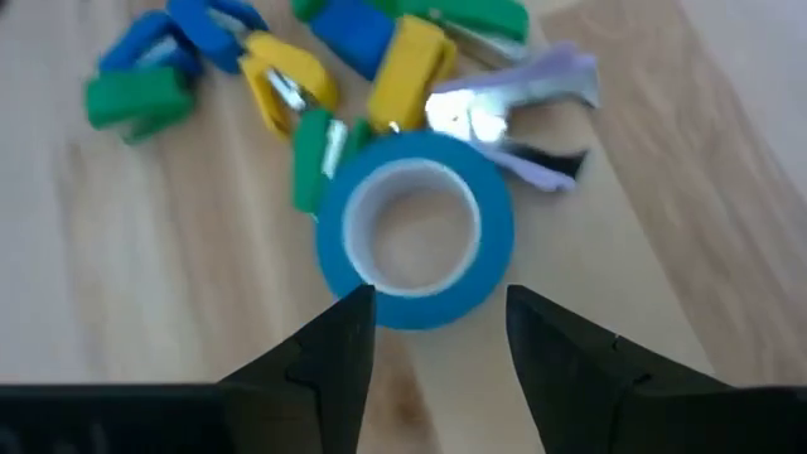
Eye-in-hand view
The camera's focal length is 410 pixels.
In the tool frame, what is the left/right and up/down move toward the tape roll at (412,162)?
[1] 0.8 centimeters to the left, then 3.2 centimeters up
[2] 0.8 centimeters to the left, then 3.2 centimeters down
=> [1]
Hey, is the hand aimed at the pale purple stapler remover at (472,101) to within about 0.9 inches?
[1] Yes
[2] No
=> [2]
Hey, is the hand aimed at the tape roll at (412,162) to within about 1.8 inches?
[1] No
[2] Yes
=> [2]
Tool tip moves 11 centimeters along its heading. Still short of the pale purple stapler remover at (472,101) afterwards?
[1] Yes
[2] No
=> [2]
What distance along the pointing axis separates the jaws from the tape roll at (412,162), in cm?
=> 3.1 centimeters.
